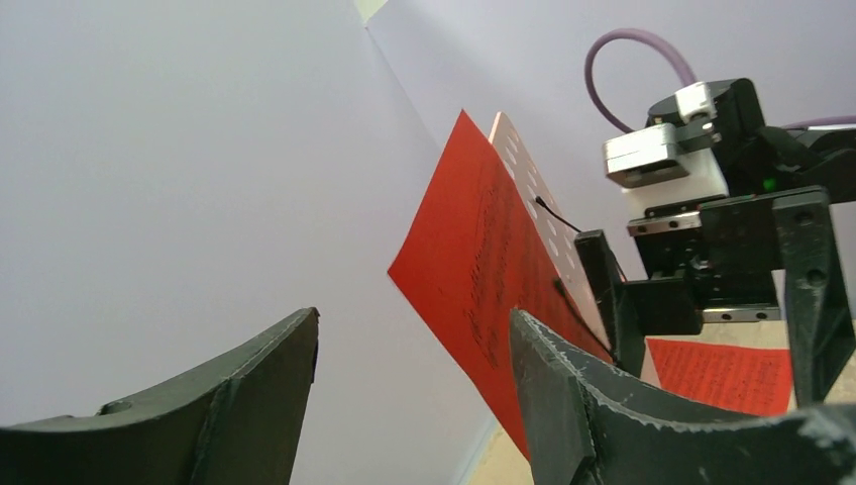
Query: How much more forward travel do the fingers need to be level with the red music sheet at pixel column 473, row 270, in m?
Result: 0.045 m.
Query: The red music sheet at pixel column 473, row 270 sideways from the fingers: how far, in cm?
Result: Right: 2.6 cm.
